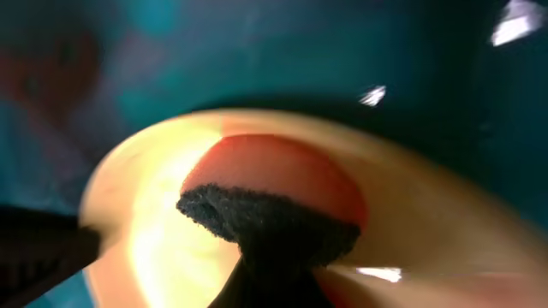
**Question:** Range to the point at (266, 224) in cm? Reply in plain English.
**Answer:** 6.6 cm.

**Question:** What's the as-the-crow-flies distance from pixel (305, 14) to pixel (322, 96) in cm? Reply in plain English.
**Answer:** Best guess: 2.3 cm.

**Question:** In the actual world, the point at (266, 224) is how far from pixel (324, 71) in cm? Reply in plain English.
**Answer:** About 4.5 cm.

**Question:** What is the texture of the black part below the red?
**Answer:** Rough and fuzzy

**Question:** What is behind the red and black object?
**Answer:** A rounded cream-yellow surface

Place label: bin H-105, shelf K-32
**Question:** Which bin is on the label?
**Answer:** The label gives bin H-105.

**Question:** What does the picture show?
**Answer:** A blurry close-up shows a red and black object over a rounded cream-yellow surface, with a dark teal background.

